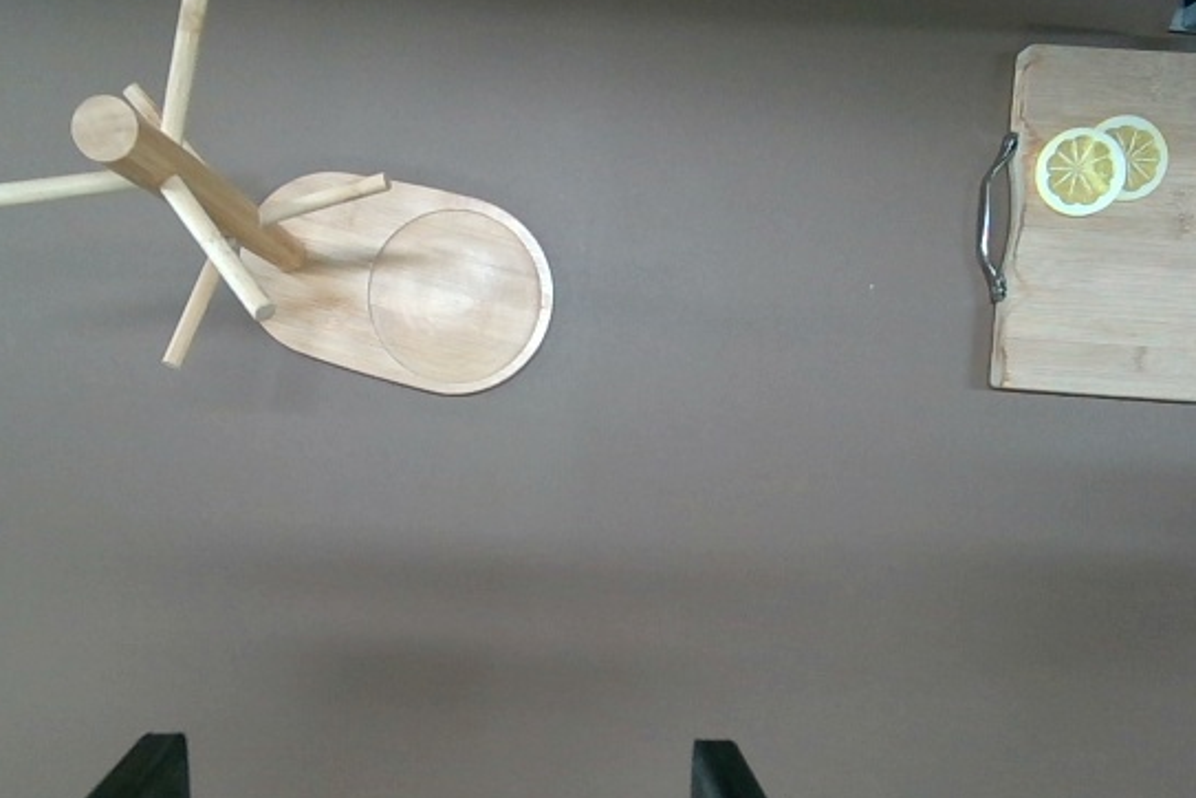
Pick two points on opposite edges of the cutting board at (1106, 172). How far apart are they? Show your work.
Real size: about 23.5 cm
Opposite edges: (1092, 393), (1115, 49)
Size in the image = sqrt((1115 - 1092)^2 + (393 - 49)^2) = 345 px
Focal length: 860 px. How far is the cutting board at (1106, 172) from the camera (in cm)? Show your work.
Depth = focal length * real size / size in the image = 860 * 23.5 / 345 = 58.6 cm
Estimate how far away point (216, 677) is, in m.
0.607
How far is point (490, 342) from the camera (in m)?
0.593
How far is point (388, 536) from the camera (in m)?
0.605
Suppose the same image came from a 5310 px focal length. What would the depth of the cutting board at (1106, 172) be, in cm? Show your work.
Depth = focal length * real size / size in the image = 5310 * 23.5 / 345 = 361.7 cm
